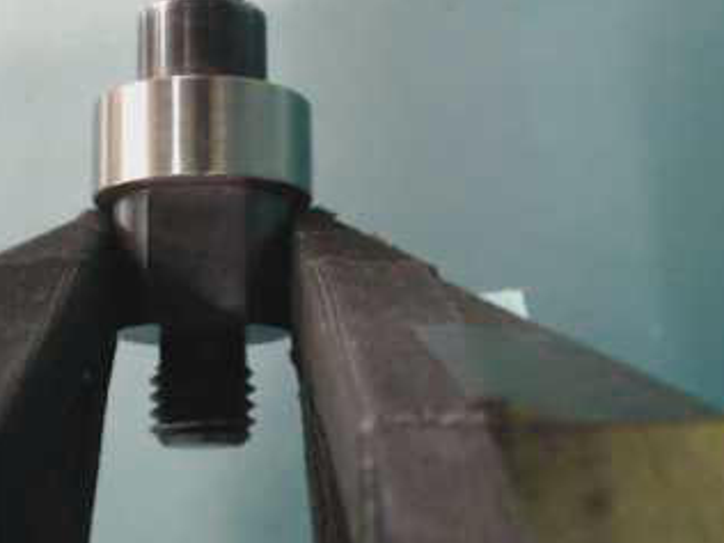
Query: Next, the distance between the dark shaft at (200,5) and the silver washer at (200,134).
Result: ~15 mm
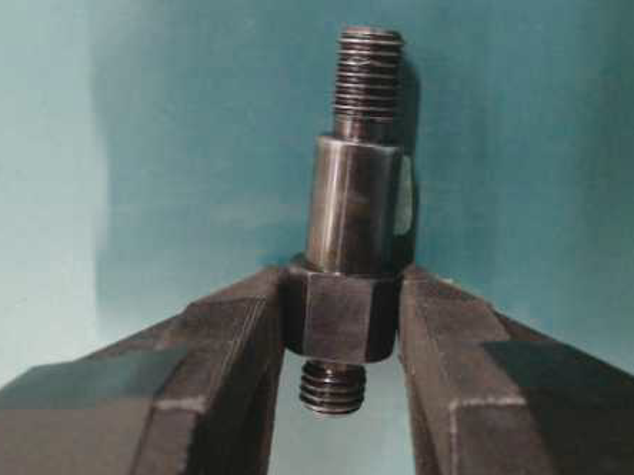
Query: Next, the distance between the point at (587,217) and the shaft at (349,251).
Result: ~40 mm
